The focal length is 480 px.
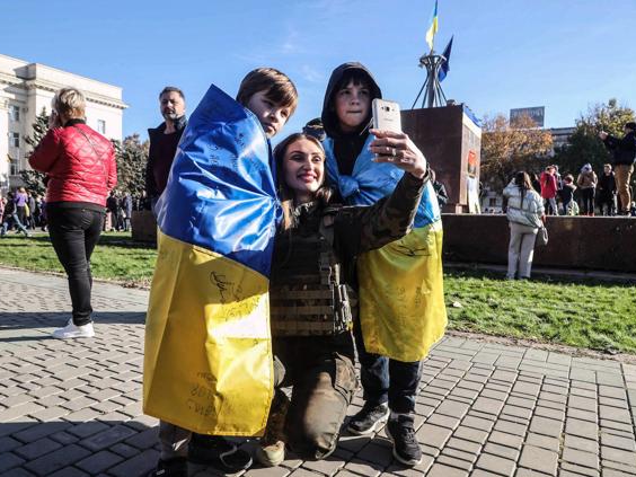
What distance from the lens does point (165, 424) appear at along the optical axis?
2012mm

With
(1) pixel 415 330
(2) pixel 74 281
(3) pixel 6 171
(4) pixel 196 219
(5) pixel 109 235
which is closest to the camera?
(4) pixel 196 219

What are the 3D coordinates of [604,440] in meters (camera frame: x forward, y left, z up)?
(2.63, -1.57, -1.11)

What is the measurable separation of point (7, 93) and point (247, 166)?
238ft

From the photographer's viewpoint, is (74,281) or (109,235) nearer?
(74,281)

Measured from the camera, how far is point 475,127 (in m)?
13.0

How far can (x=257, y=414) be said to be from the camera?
1.74m

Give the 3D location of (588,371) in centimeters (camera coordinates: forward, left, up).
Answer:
(380, -214, -105)

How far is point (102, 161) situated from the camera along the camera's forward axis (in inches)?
169

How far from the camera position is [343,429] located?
2.72m

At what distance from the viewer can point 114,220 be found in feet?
84.8

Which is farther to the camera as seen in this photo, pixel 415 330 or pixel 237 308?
pixel 415 330

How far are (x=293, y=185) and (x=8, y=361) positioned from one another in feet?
9.56

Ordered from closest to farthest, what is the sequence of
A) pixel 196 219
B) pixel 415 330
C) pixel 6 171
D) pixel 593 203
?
pixel 196 219, pixel 415 330, pixel 593 203, pixel 6 171

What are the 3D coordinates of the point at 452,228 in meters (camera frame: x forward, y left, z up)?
(9.35, -2.61, 0.20)

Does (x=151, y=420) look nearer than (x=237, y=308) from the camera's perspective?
No

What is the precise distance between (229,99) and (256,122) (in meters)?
0.13

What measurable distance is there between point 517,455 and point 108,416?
2.25 metres

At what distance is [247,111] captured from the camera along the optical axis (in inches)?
74.9

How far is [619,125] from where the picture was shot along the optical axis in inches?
1513

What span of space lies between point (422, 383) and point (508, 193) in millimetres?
5462

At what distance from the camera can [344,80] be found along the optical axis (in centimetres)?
242

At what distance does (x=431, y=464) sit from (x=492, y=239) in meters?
7.29
